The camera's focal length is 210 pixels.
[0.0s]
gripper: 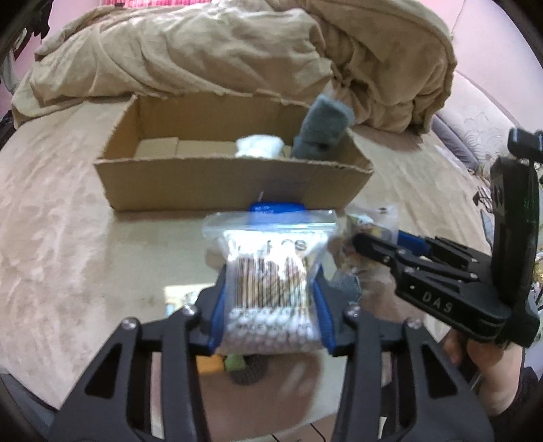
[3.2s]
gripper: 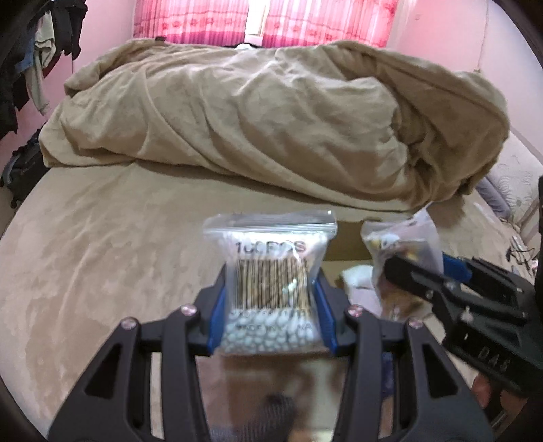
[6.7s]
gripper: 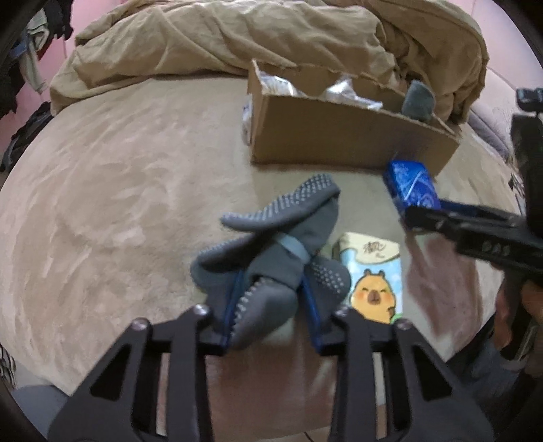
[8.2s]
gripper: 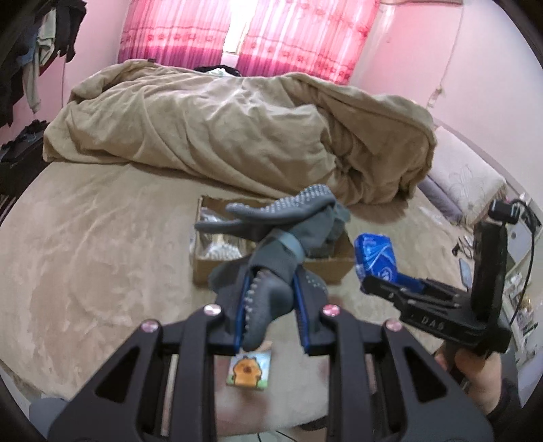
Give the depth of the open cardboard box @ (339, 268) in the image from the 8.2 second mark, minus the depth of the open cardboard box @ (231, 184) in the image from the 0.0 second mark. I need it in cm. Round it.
15 centimetres
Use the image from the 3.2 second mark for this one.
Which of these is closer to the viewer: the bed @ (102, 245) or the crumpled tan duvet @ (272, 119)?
the bed
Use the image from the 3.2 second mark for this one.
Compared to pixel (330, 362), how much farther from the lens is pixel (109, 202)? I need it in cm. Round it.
9 centimetres
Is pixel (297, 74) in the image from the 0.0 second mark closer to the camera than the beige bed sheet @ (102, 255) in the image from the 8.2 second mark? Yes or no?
no
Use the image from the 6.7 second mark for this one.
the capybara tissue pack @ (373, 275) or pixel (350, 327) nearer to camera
pixel (350, 327)
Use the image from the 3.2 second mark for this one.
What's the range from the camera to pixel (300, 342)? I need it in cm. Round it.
8 centimetres
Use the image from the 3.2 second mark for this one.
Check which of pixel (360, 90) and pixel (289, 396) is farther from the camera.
pixel (360, 90)
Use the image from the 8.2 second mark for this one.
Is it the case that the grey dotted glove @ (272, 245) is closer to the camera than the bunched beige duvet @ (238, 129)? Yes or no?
yes
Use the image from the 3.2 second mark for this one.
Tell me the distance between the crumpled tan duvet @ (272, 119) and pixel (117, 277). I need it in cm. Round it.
29 centimetres
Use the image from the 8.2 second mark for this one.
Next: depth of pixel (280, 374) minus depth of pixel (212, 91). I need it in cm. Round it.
-29 centimetres
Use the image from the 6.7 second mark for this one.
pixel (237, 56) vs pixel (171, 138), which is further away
pixel (237, 56)
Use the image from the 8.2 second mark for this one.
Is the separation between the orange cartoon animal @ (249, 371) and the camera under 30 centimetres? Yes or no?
yes
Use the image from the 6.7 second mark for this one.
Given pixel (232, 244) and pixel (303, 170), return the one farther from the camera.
pixel (303, 170)
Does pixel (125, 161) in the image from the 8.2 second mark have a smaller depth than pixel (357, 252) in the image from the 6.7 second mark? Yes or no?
no
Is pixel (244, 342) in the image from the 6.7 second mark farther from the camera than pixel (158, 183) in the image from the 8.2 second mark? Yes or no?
no
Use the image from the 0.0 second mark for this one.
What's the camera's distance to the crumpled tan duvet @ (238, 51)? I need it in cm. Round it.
26 centimetres
